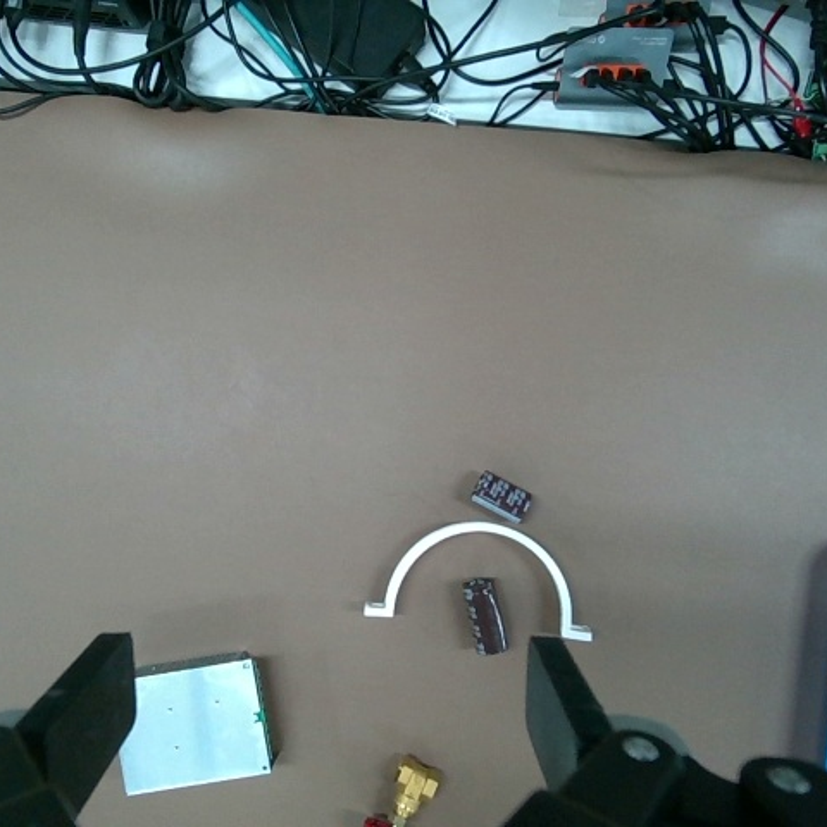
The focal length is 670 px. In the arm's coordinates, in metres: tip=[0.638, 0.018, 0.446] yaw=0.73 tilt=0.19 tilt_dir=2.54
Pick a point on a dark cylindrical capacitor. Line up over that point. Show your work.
Dark cylindrical capacitor: pixel (483, 607)
Spot straight below the gripper: (385, 535)
Error right in the picture ≈ 0.085 m
Error up in the picture ≈ -0.061 m
Picture right, in the arm's axes = (cos(yaw), sin(yaw)) = (cos(0.73), sin(0.73)) = (0.745, 0.667)
Picture up, in the arm's axes = (-sin(yaw), cos(yaw)) = (-0.667, 0.745)
Move = error right × picture right + error up × picture up = 0.085 × (0.745, 0.667) + (-0.061) × (-0.667, 0.745) = (0.104, 0.011) m
Goal = tip + move = (0.638, 0.018) + (0.104, 0.011) = (0.742, 0.029) m
Distance to move = √(0.104² + 0.011²) = 0.105 m
Lined up before moving (within 0.02 m)? 0.105 ≥ 0.02, so no
